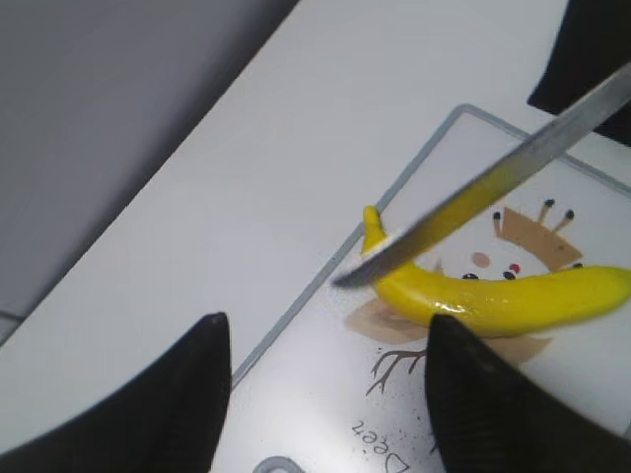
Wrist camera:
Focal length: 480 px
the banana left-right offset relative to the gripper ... Right: 5.3 inches
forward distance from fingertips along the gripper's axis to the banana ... 6.7 inches
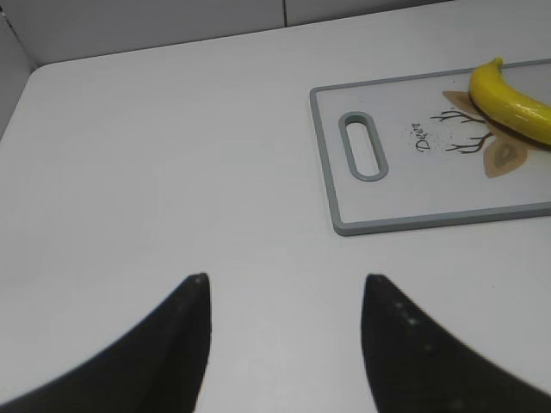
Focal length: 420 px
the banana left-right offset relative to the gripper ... Right: 9.2 inches
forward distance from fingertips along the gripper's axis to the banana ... 13.9 inches
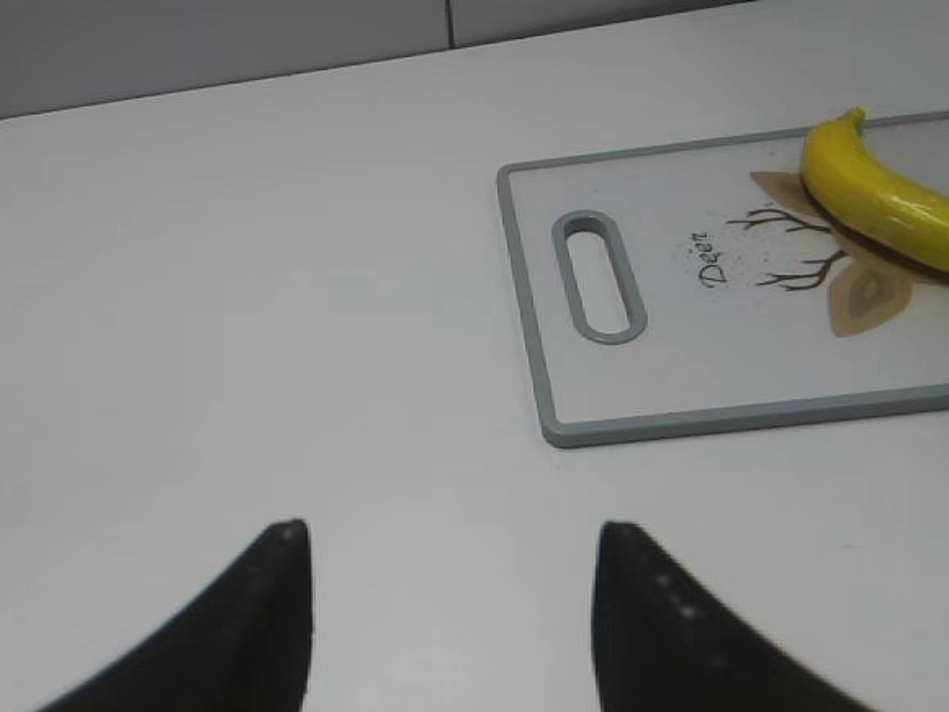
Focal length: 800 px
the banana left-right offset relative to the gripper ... Right: 9.6 inches
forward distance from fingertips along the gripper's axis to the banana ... 13.4 inches
